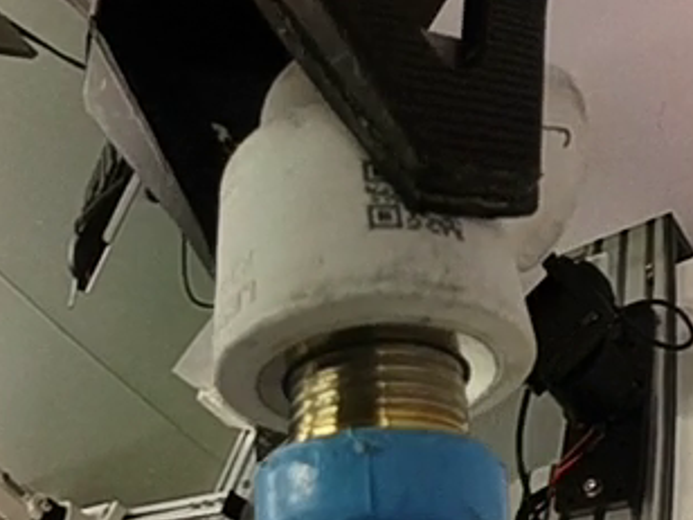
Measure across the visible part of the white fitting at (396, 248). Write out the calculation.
Actual size ≈ 3.4 cm
Edges: (219, 248), (516, 248)
Apparent size = 516 - 219 = 297 px
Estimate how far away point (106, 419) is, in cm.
199.5
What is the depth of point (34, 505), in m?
0.968
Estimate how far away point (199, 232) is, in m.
0.111
